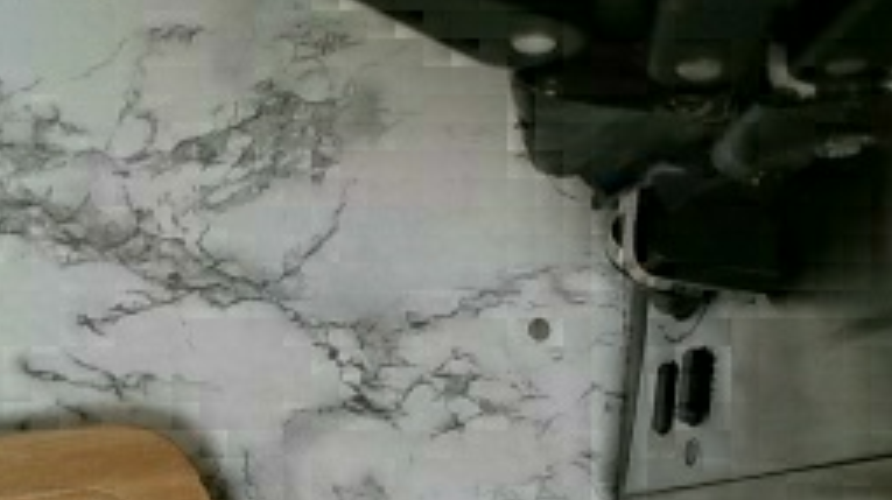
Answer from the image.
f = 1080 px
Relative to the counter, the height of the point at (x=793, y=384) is 100mm.
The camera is 267mm above the counter.
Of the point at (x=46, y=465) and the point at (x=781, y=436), the point at (x=46, y=465) is lower.
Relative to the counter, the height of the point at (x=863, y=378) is 121mm.
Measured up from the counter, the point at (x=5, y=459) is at 18mm.
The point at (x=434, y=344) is 0mm above the counter.
